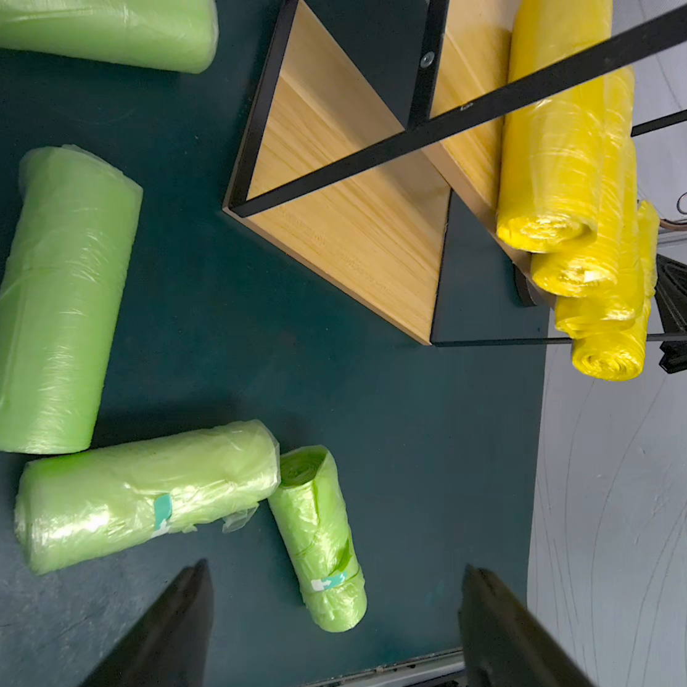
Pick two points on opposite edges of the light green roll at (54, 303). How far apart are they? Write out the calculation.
True size ≈ 13.8 cm
Edge pixels: (23, 452), (87, 153)
Size in the image = sqrt((87 - 23)^2 + (452 - 153)^2) = 306 px
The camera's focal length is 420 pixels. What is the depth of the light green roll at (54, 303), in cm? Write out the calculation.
Depth = focal length * true size / size in the image = 420 * 13.8 / 306 = 18.9 cm
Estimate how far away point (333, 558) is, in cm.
31.3
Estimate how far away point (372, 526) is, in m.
0.42
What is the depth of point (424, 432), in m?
0.49
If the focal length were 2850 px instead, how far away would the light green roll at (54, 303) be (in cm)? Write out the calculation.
Depth = focal length * true size / size in the image = 2850 * 13.8 / 306 = 128.5 cm
